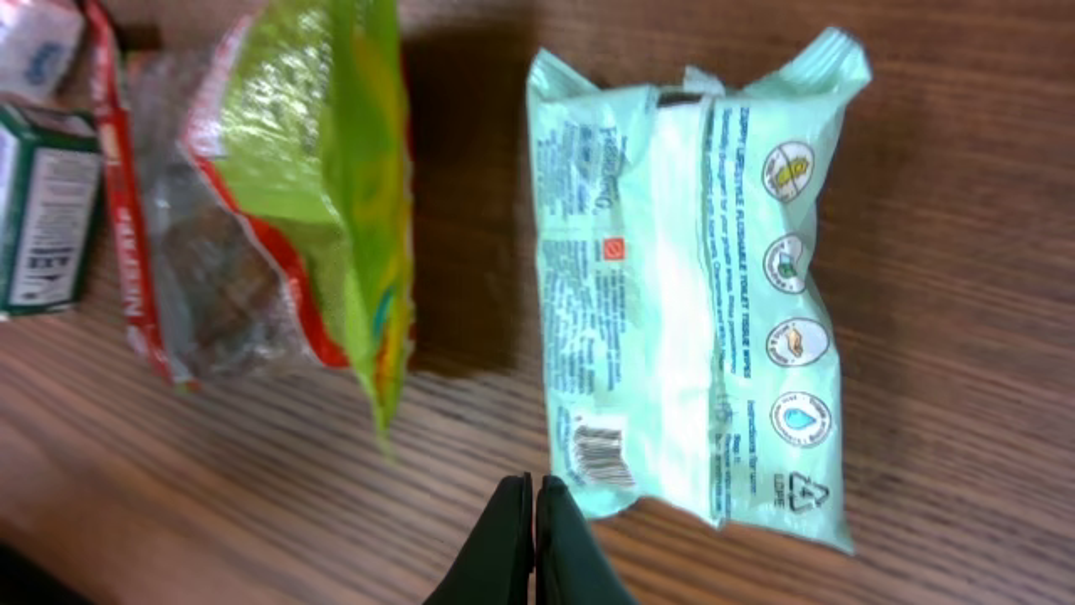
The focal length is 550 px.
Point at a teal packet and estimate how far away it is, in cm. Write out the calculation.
Pixel: (692, 360)
Opposite edges: (540, 278), (814, 288)
Apparent size = sqrt((814 - 540)^2 + (288 - 278)^2) = 274 px
True size ≈ 6.2 cm
Depth = focal length * true size / apparent size = 550 * 6.2 / 274 = 12.4 cm
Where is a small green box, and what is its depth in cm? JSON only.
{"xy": [51, 157], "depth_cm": 22.1}
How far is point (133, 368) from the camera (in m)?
0.262
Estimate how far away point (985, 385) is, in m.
0.130
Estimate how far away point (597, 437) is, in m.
0.140
